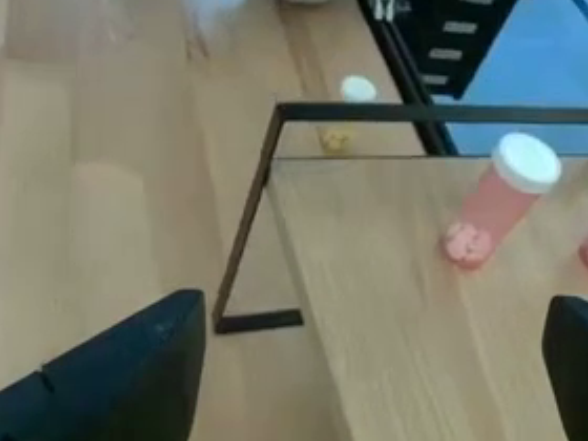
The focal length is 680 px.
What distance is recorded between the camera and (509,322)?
0.30m

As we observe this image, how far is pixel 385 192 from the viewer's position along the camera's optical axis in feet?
1.06

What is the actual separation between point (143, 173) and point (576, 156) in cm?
28.5

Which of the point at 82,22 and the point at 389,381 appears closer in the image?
the point at 389,381

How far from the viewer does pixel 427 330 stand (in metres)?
0.28

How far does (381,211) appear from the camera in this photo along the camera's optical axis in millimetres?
317

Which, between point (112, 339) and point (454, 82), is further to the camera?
point (454, 82)

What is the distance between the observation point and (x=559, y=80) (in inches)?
85.95

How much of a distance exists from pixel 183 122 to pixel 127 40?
0.10 metres

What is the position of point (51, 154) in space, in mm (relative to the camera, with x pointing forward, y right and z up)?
(473, -167, 46)

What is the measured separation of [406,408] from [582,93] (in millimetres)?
2172

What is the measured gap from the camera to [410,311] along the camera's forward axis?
289 millimetres

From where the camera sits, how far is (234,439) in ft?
1.26

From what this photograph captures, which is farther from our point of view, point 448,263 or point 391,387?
point 448,263

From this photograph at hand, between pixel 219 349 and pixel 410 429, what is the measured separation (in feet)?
0.61

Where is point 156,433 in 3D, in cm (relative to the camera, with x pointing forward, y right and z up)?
(8.5, -1.7, -2.6)

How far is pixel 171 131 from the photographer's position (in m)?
0.52
